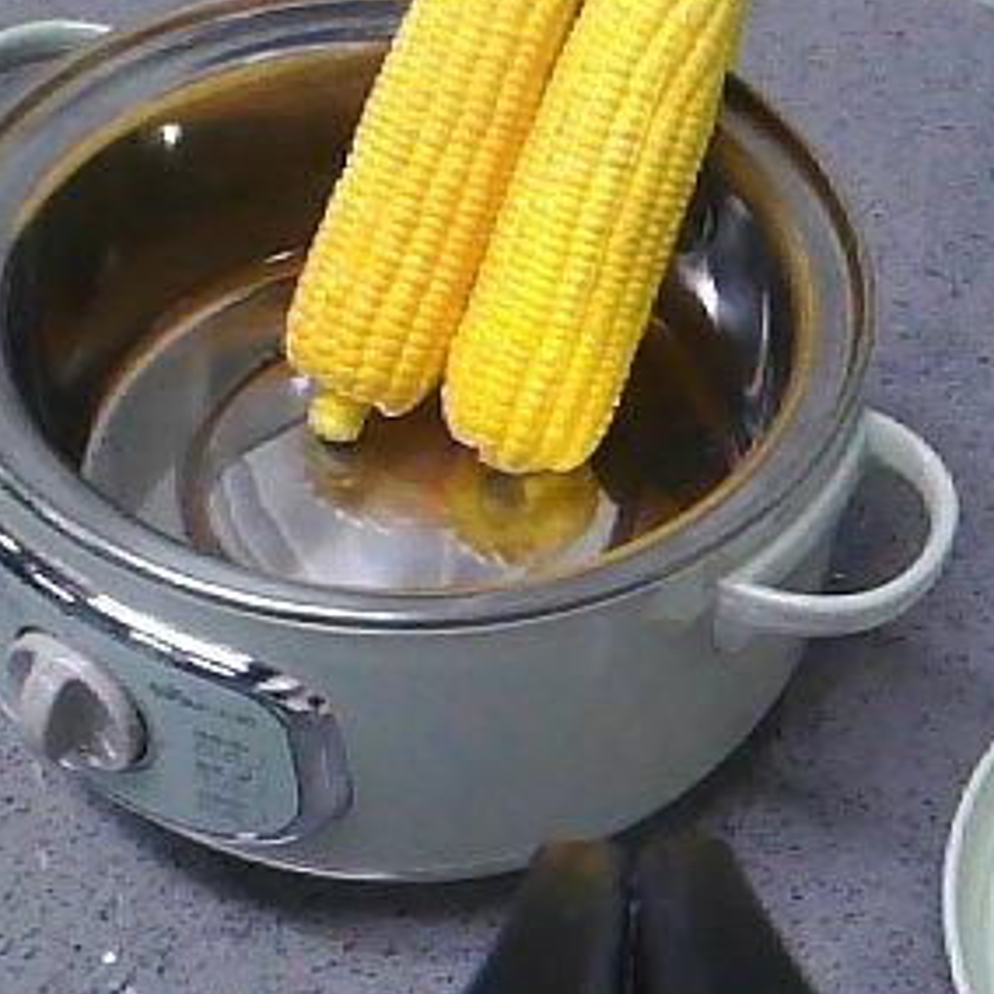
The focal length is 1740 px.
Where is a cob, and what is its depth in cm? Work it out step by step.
Position in the image: (551, 330)
Edges: (541, 118), (695, 174)
Apparent span = √((695 − 541)² + (174 − 118)²) = 164 px
Actual span ≈ 4.4 cm
Distance = focal length × actual span / apparent span = 1740 × 4.4 / 164 = 46.7 cm
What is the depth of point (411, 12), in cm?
47.1
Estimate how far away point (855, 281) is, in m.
0.45
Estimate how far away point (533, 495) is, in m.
0.50
